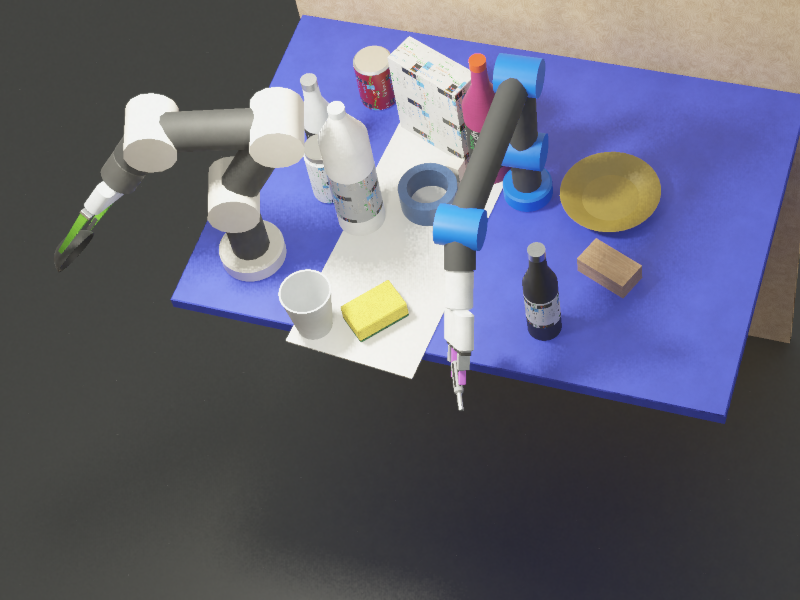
Tell me the distance between the camera and the can at 374,77. (Unit: meters)
3.32
What's the z-distance of the box at 430,96 from the camera? (Unit: meters)
3.20
Estimate how far from the lens the bottle at 541,296 is. (Unit: meters)
2.96
In this image, is the bowl at 72,249 over 4 m away from the camera?
nope
Which one is more in the foreground, the point at 652,170 or the point at 538,530?
point at 652,170
What depth would a depth sensor at the camera report for the point at 640,174? (Unit: meters)
3.23
Let me know the depth of the point at 495,135. (Unit: meters)
2.94
